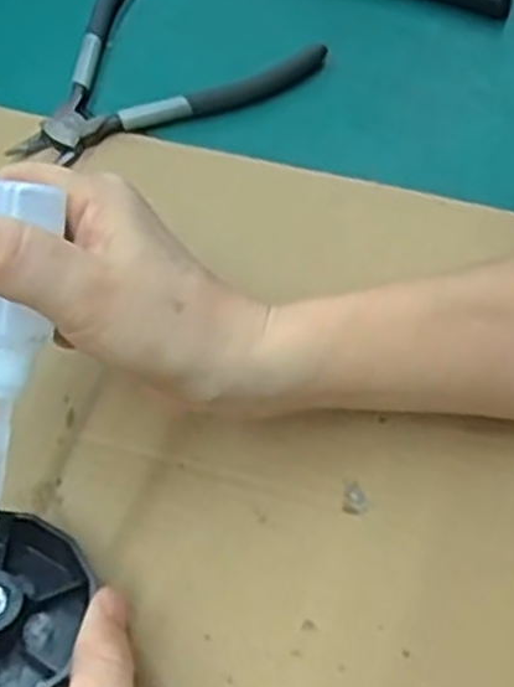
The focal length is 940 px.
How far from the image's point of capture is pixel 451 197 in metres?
0.413

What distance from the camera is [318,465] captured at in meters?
0.360

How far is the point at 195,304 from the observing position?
0.305 meters

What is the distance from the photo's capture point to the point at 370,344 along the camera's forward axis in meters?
0.323

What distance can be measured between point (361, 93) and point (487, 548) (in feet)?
0.726

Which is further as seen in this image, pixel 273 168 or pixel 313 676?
pixel 273 168

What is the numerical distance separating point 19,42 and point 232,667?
1.035ft

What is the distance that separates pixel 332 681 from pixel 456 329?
124 mm

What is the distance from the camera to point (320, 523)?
351 millimetres

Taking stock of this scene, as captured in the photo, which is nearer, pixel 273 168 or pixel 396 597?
pixel 396 597

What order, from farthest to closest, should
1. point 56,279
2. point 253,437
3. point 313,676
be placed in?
point 253,437 > point 313,676 > point 56,279

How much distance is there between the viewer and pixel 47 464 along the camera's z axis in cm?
36.9

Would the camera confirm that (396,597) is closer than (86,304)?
No

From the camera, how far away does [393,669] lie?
1.073 ft

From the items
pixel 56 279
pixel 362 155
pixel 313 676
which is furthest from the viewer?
pixel 362 155

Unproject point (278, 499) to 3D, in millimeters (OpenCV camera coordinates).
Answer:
(8, 57, 357)

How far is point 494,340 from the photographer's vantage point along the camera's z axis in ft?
1.072

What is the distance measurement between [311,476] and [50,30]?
268 millimetres

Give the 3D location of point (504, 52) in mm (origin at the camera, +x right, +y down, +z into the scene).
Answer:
(123, -143, 453)

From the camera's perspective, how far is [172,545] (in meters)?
0.352

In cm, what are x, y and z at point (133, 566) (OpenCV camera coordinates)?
(-4.4, 7.9, 34.8)

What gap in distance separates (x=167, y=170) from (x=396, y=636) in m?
0.228

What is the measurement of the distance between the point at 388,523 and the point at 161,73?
24.3 cm
